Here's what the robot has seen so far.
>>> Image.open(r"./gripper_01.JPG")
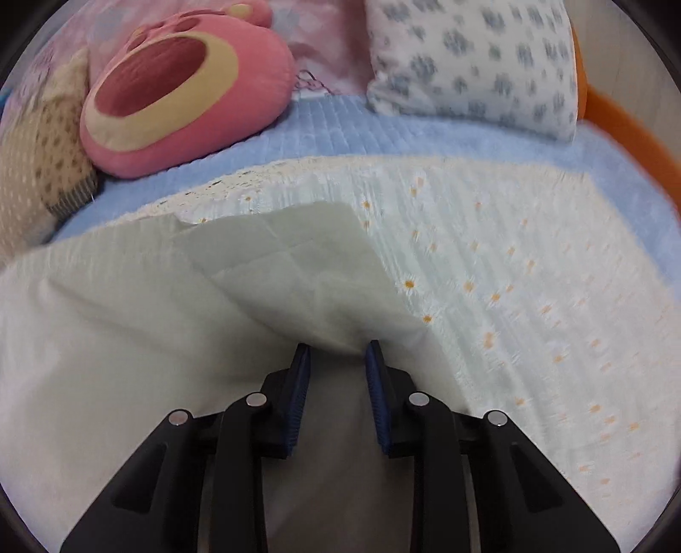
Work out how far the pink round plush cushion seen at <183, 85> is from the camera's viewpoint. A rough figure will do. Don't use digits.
Eighteen centimetres

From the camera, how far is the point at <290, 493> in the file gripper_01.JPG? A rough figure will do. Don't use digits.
Eight centimetres

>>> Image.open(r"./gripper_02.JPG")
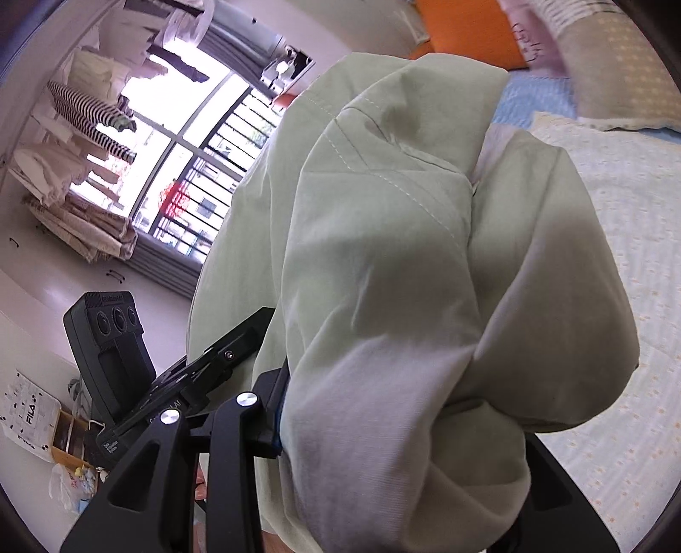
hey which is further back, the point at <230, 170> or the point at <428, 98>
The point at <230, 170>

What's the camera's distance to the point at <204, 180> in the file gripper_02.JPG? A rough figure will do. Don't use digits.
Two hundred six centimetres

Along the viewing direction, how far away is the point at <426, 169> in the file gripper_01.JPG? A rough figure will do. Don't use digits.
Twenty centimetres

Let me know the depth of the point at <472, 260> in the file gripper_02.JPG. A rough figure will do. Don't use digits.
Nine centimetres

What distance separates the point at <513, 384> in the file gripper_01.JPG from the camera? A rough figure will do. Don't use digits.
Ten centimetres

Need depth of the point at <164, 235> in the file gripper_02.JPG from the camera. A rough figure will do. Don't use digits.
Two hundred one centimetres

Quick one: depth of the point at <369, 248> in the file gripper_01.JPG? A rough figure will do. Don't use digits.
Sixteen centimetres

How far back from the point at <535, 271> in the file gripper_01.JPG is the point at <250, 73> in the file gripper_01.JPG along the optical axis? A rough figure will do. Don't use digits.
Seven centimetres

